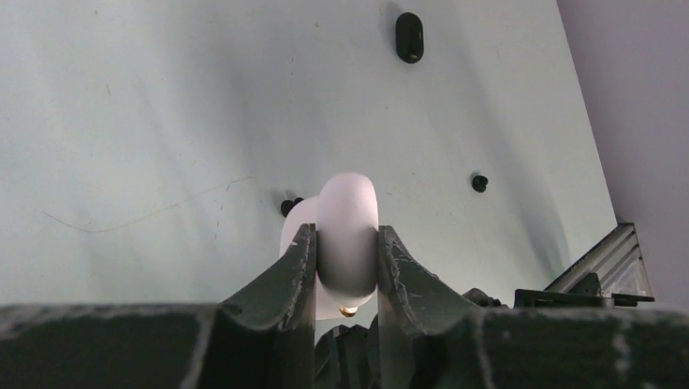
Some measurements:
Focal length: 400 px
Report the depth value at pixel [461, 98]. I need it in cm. around 58.0 centimetres
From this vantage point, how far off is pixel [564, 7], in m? around 0.803 metres
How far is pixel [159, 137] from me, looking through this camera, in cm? around 35.7 centimetres
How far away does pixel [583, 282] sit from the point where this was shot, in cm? around 69.8 centimetres
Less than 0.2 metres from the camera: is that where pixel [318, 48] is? no
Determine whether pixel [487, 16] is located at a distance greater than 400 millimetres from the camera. yes
